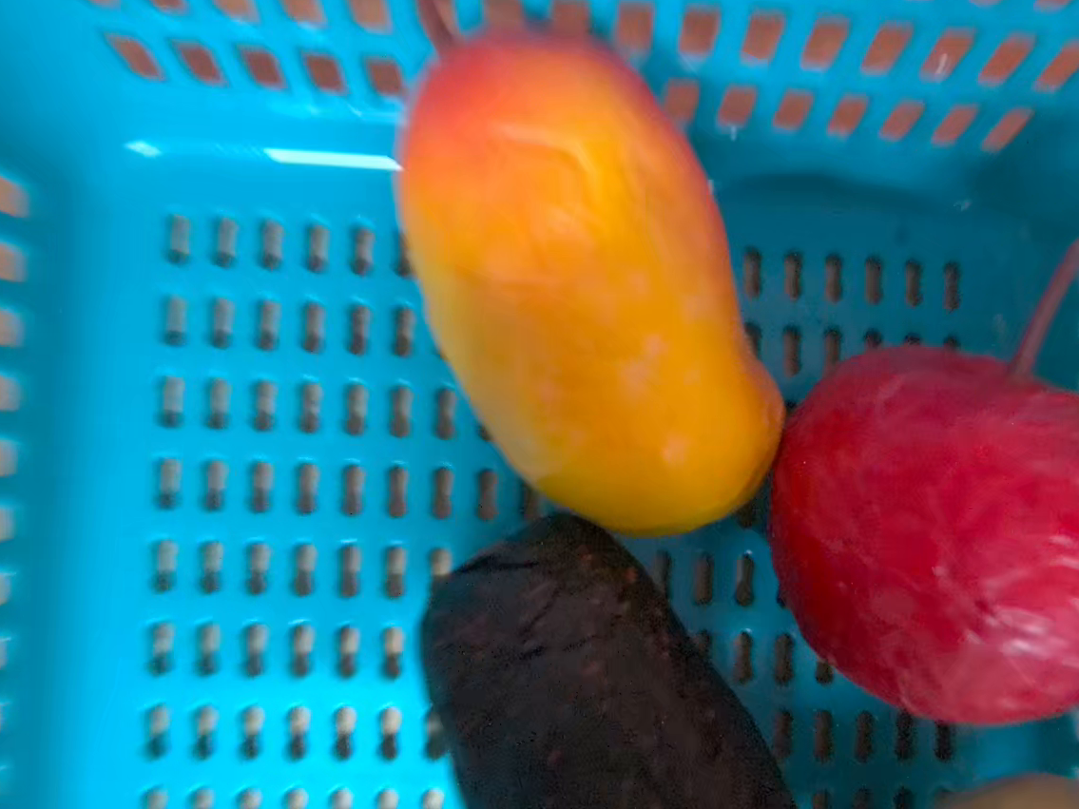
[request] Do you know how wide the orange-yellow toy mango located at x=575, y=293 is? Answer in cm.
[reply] 4.7 centimetres.
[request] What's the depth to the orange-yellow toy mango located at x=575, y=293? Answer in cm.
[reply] 8.7 centimetres.
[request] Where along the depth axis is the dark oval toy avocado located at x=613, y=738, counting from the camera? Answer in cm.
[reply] 8.8 centimetres.
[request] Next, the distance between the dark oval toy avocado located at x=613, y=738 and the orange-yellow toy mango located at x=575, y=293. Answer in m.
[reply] 0.057 metres.
